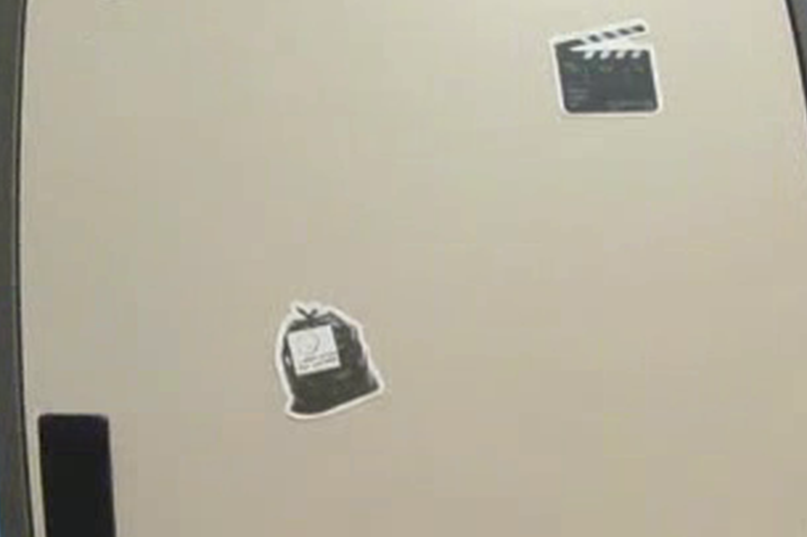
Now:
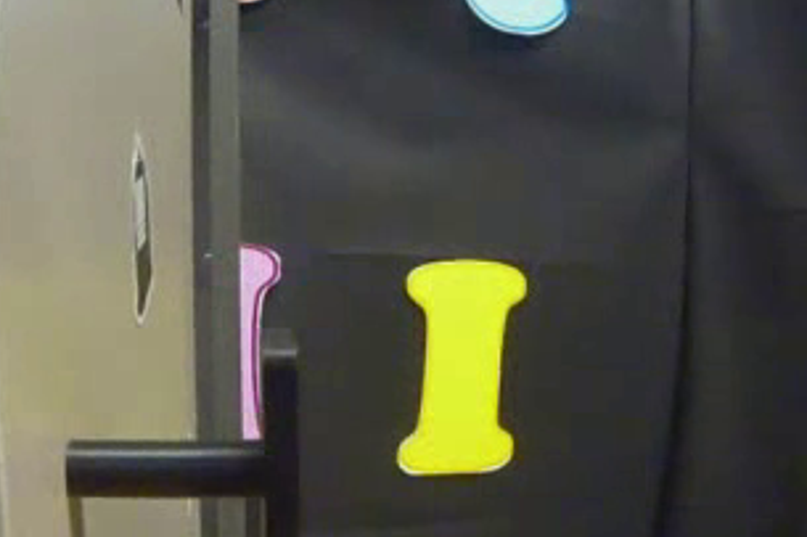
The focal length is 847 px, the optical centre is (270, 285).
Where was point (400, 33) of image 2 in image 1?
hidden
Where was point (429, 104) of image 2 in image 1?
hidden
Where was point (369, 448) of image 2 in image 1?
hidden
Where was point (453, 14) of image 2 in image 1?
hidden
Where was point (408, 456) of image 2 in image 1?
hidden
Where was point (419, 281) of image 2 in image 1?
hidden
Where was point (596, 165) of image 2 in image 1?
out of view
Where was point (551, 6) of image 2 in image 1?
out of view
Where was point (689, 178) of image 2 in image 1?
out of view
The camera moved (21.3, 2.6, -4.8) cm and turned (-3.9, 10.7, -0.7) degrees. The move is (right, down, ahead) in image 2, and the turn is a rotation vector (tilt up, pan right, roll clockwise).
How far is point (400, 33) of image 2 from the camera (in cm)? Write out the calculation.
In image 1: hidden, so can't triangulate
Estimated depth: about 99.3 cm
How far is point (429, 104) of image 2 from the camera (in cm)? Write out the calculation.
In image 1: hidden, so can't triangulate
Estimated depth: about 100.2 cm
